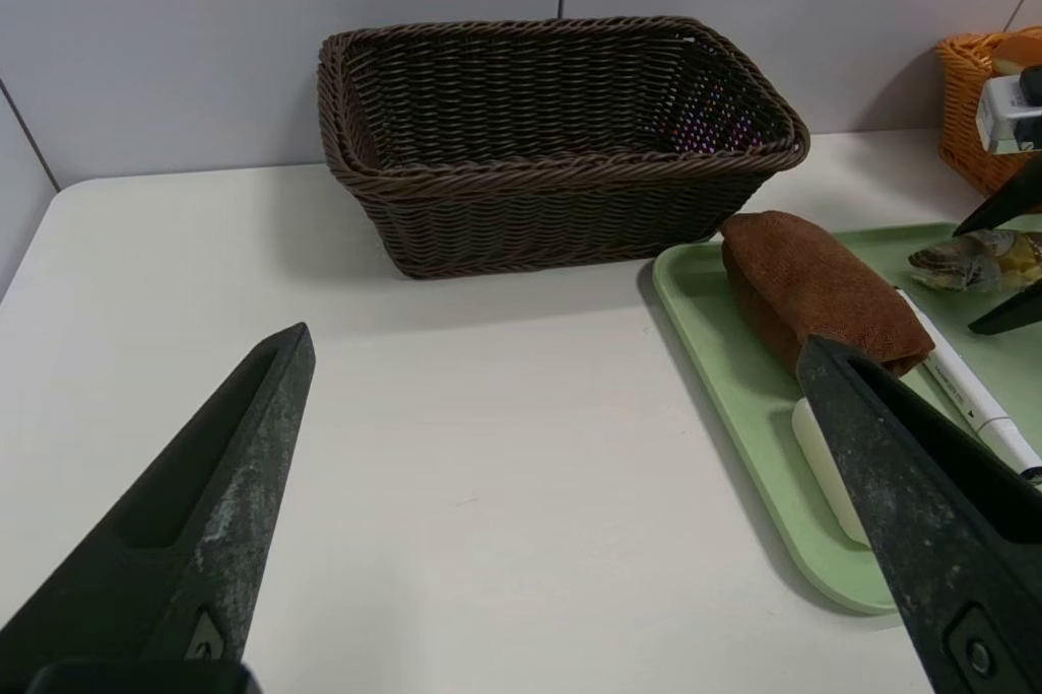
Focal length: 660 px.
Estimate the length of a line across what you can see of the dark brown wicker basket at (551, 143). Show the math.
True span ≈ 29.2 cm
Edges: (327, 158), (801, 121)
Apparent span = sqrt((801 - 327)^2 + (158 - 121)^2) = 475 px
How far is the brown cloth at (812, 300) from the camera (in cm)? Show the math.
True span ≈ 6.9 cm
Edges: (766, 344), (858, 259)
Apparent span = sqrt((858 - 766)^2 + (344 - 259)^2) = 125 px
Depth = focal length * true span / apparent span = 660 * 6.9 / 125 = 36.4 cm
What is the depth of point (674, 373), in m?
0.398
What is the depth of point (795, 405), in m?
0.379
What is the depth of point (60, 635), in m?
0.062
